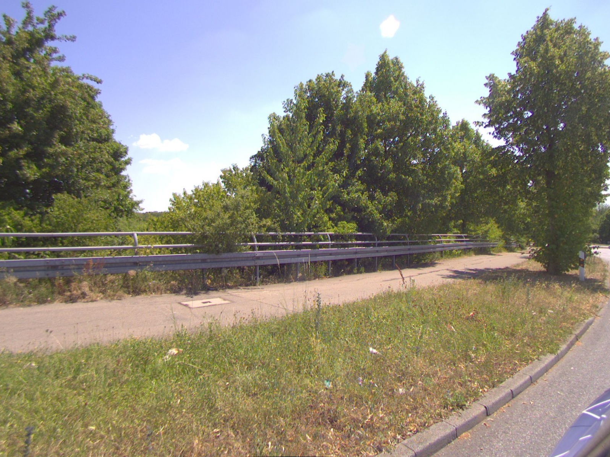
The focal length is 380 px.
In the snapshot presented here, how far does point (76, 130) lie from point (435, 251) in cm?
1472

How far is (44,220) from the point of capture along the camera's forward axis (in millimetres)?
7924

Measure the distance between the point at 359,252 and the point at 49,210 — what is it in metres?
8.09

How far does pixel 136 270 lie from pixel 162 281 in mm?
707

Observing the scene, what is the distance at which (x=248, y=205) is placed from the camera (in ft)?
30.8

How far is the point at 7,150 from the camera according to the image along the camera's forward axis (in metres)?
8.47

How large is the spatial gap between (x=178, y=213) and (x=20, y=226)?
3228 mm

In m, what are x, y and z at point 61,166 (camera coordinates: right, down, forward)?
(-5.37, -1.30, 8.13)

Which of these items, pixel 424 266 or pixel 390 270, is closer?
pixel 390 270

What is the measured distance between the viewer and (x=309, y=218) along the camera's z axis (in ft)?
33.3

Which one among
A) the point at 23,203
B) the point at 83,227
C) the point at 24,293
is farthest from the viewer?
the point at 23,203

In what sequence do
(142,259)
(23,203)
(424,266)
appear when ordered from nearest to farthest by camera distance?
(142,259)
(23,203)
(424,266)

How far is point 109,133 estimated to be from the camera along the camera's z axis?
12.1 metres

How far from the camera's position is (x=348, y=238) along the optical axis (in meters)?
11.6

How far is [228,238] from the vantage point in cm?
801

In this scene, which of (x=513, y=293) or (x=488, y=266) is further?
(x=488, y=266)

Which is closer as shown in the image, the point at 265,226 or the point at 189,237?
the point at 189,237

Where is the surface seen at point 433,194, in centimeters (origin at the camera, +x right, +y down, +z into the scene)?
(500, -129, 1490)

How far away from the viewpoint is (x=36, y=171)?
8131 millimetres

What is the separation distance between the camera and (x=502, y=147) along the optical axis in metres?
13.3

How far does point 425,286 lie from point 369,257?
4461 mm

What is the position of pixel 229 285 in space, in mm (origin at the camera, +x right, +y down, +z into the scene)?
(-1639, 1187, 8183)

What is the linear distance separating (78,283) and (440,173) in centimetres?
1365
